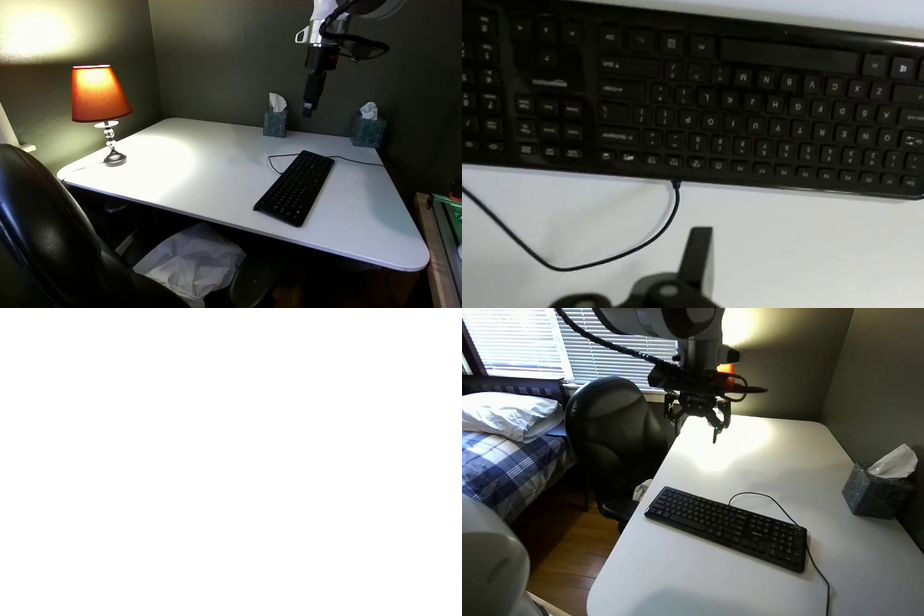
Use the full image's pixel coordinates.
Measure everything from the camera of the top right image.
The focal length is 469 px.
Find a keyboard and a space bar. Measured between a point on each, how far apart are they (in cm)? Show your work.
Keyboard: at (669, 91), depth ~ 38.2 cm
Space bar: at (790, 57), depth ~ 37.7 cm
Difference in the image plane ~ 10.2 cm
Depth difference = 38.2 - 37.7 = 0.5 cm
Distance = sqrt(difference in the image plane**2 + depth difference**2) = sqrt(10.2**2 + 0.5**2) = 10.2 cm
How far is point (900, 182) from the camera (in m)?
0.419
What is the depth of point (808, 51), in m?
0.377
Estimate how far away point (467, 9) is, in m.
0.357
